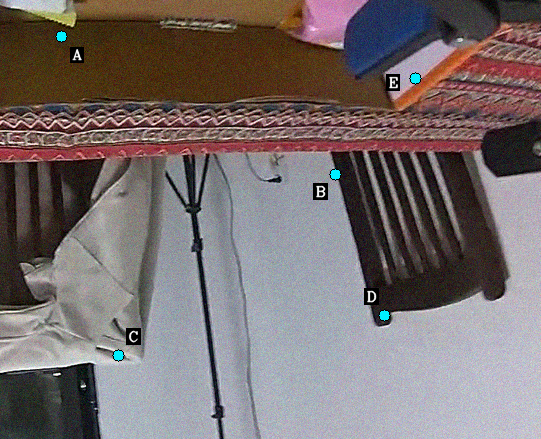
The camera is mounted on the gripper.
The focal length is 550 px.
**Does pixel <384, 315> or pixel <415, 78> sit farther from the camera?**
Pixel <384, 315> is farther.

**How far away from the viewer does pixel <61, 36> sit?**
It's roughly 34.4cm from the lens.

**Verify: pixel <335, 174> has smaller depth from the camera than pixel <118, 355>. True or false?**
false

